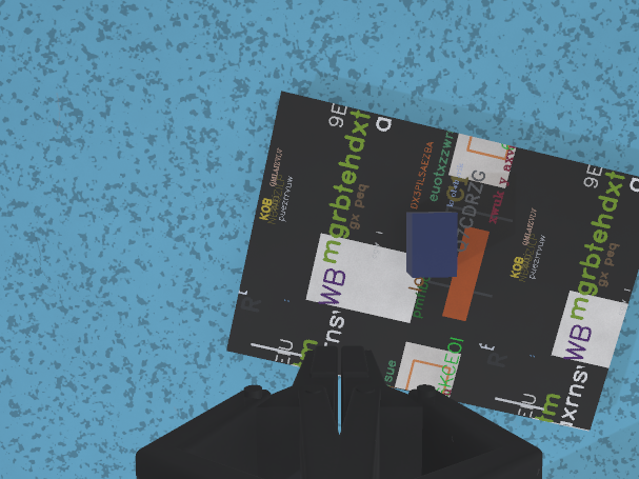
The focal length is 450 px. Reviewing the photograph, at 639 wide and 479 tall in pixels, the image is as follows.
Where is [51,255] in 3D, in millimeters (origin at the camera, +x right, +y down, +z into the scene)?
(-165, 10, 286)

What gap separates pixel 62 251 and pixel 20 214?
0.033 metres

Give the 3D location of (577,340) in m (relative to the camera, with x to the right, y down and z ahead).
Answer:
(0.156, 0.061, 0.263)

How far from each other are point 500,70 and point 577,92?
0.048 metres

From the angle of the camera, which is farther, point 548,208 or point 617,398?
point 617,398

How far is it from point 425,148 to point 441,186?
0.078ft

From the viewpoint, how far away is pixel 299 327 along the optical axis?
0.887 ft

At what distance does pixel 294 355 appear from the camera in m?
0.272

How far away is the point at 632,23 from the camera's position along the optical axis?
25.8 centimetres

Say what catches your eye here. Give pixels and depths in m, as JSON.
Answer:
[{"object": "book", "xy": [513, 260], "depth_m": 0.261}, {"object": "block", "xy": [432, 244], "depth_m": 0.241}]

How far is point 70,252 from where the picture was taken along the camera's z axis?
0.936ft

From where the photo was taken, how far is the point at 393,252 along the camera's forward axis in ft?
0.866

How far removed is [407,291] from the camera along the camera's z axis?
0.265m

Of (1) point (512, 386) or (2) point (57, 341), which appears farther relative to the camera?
(2) point (57, 341)

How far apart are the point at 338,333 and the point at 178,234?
115 millimetres

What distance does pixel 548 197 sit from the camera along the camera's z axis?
0.257m

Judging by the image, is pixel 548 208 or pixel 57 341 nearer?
pixel 548 208

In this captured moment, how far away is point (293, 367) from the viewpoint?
28.6 centimetres
